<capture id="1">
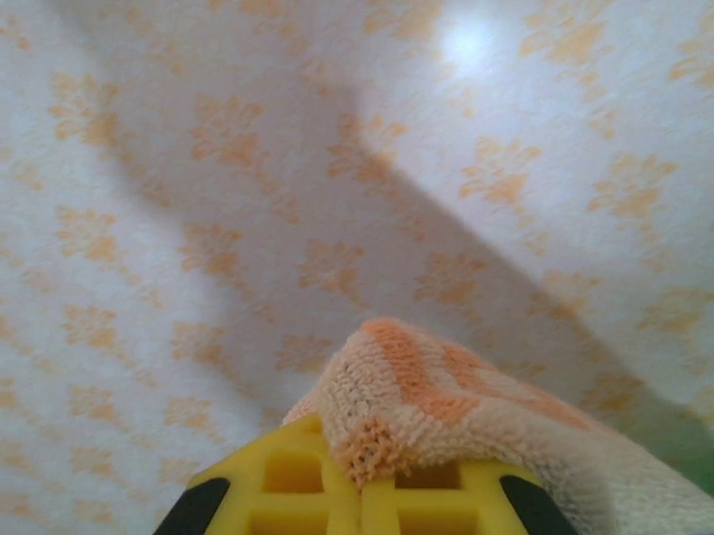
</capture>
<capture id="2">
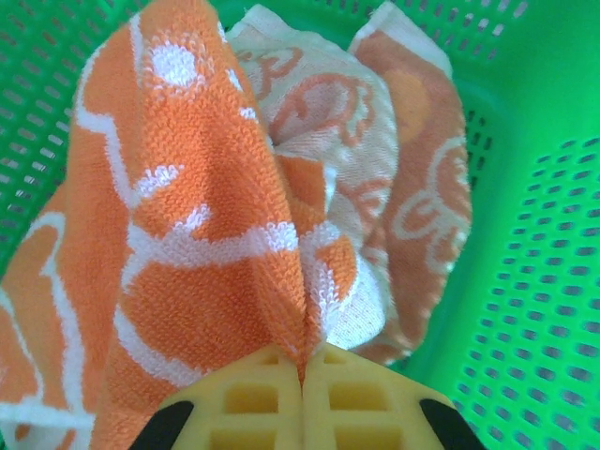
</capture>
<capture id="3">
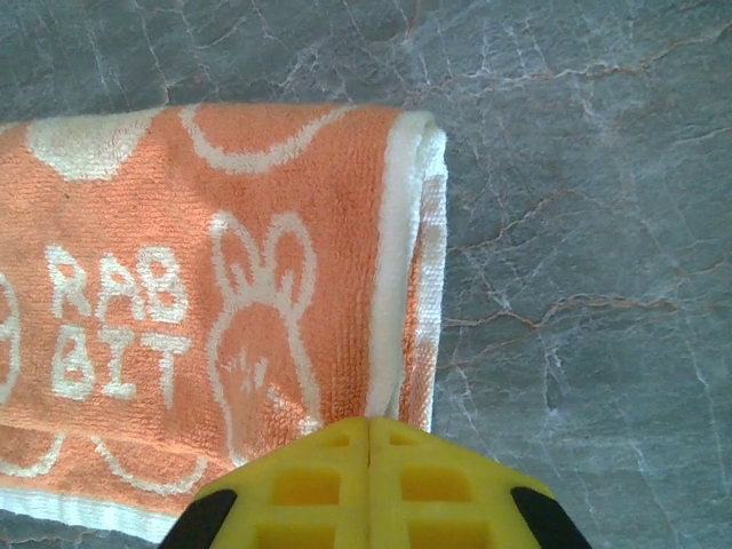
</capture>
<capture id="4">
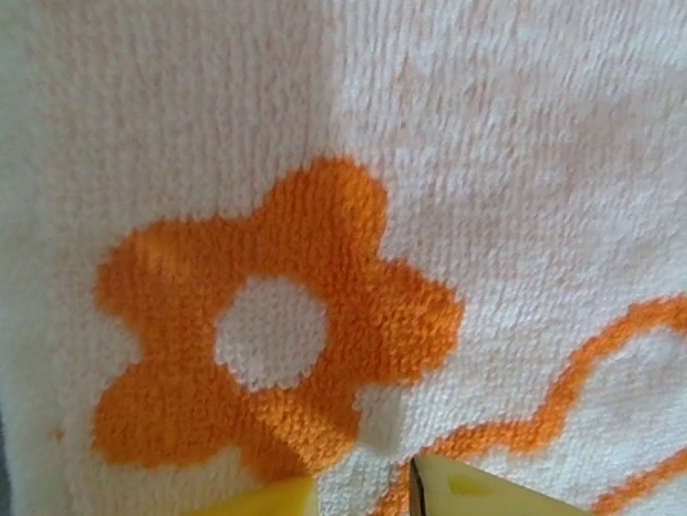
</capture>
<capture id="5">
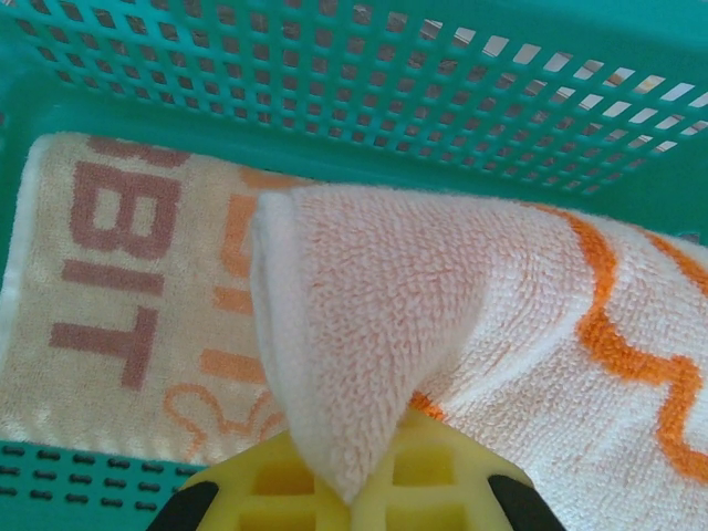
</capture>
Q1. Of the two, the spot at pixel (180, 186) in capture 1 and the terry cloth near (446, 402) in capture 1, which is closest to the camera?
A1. It's the terry cloth near (446, 402) in capture 1.

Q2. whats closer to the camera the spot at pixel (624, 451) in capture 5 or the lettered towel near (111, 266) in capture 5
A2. The spot at pixel (624, 451) in capture 5 is in front.

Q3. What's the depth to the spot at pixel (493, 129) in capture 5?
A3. Estimated at 17.9 cm.

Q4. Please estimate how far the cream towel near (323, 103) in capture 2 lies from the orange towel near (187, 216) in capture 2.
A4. Roughly 8.7 cm.

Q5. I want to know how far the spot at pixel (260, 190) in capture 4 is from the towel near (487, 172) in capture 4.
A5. Estimated: 3.5 cm.

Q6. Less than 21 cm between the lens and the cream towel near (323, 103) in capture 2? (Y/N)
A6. Y

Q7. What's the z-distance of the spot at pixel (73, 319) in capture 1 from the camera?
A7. Approximately 37.6 cm.

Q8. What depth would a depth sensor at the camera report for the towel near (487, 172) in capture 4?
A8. 9.2 cm.

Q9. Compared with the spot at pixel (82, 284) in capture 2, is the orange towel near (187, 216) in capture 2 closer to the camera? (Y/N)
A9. Y

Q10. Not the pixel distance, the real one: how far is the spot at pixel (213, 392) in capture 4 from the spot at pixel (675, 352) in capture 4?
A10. Close to 8.7 cm.

